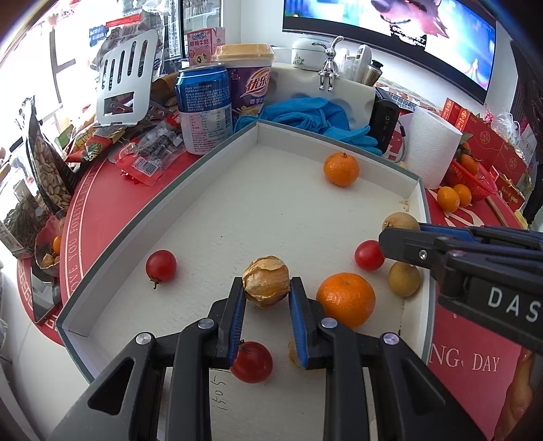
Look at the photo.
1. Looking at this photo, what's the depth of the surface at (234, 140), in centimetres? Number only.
20.3
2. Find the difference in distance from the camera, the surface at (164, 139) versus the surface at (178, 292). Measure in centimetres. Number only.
10.0
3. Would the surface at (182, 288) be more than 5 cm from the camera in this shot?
Yes
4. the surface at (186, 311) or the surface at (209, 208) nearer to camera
surface at (186, 311)
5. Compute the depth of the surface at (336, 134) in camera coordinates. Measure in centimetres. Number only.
22.4
